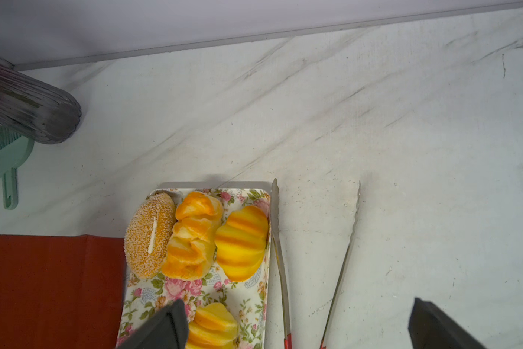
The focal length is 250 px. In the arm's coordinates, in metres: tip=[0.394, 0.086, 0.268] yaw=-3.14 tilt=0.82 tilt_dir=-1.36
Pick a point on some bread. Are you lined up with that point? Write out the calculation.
Bread: at (149, 231)
Where the gripper would land if lowered straight down: (335, 282)
Error right in the picture ≈ -0.251 m
Error up in the picture ≈ 0.058 m
Picture right, in the arm's axes = (cos(yaw), sin(yaw)) = (cos(-3.14), sin(-3.14)) = (-1.000, -0.002)
Picture up, in the arm's axes = (-sin(yaw), cos(yaw)) = (0.002, -1.000)
Move = error right × picture right + error up × picture up = -0.251 × (-1.000, -0.002) + 0.058 × (0.002, -1.000) = (0.251, -0.057) m
Target = tip + move = (0.394, 0.086) + (0.251, -0.057) = (0.645, 0.029) m
Length of the move = √(0.251² + (-0.057)²) = 0.257 m
Lined up (within 0.02 m)? 0.257 ≥ 0.02, so no
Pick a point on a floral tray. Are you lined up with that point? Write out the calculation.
Floral tray: at (149, 293)
Where the gripper would land if lowered straight down: (335, 282)
Error right in the picture ≈ -0.277 m
Error up in the picture ≈ -0.021 m
Picture right, in the arm's axes = (cos(yaw), sin(yaw)) = (cos(-3.14), sin(-3.14)) = (-1.000, -0.002)
Picture up, in the arm's axes = (-sin(yaw), cos(yaw)) = (0.002, -1.000)
Move = error right × picture right + error up × picture up = -0.277 × (-1.000, -0.002) + (-0.021) × (0.002, -1.000) = (0.277, 0.022) m
Target = tip + move = (0.394, 0.086) + (0.277, 0.022) = (0.671, 0.108) m
Length of the move = √(0.277² + 0.022²) = 0.278 m
Lined up (within 0.02 m)? 0.278 ≥ 0.02, so no
